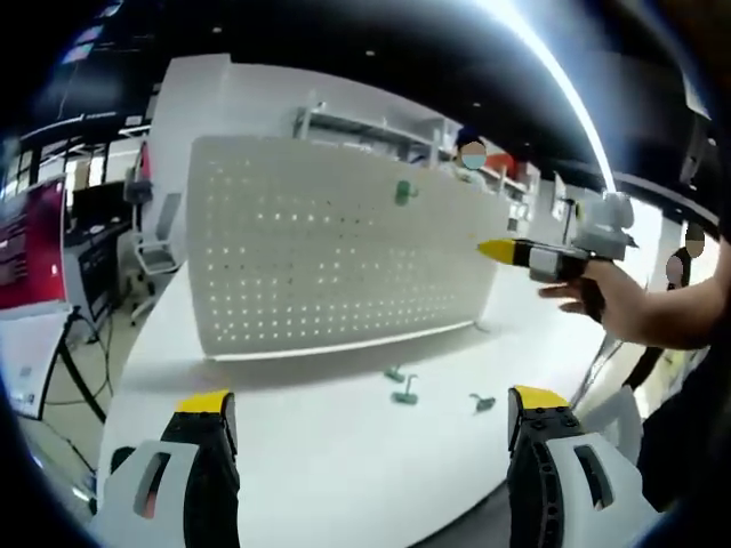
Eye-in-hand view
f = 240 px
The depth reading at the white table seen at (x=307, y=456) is 24.4 centimeters.
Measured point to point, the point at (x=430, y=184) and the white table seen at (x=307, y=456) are 48.5 centimeters apart.
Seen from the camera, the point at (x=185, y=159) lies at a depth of 177.9 centimeters.
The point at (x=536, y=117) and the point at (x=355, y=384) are 392.8 centimeters apart.
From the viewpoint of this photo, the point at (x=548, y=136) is 257.8 centimeters away.
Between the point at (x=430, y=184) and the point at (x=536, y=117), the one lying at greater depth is the point at (x=536, y=117).
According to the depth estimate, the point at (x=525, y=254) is 22.2 centimeters from the camera.
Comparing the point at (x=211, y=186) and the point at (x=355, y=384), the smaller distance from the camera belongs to the point at (x=211, y=186).
